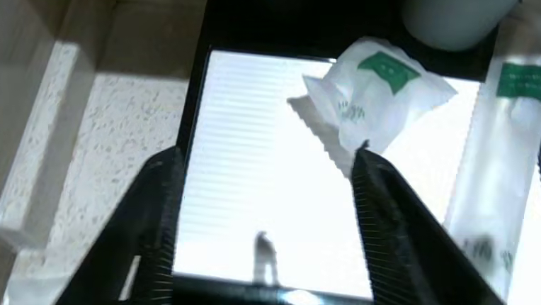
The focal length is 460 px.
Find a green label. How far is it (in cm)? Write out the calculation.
Location: (385, 64)
Opposite edges: (369, 57), (406, 83)
Size in the image = sqrt((406 - 369)^2 + (83 - 57)^2) = 45 px
Physical size ≈ 2.6 cm
Distance = focal length * physical size / size in the image = 460 * 2.6 / 45 = 26.6 cm
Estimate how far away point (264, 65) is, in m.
0.284
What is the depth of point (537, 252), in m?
0.234
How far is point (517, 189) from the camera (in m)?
0.243
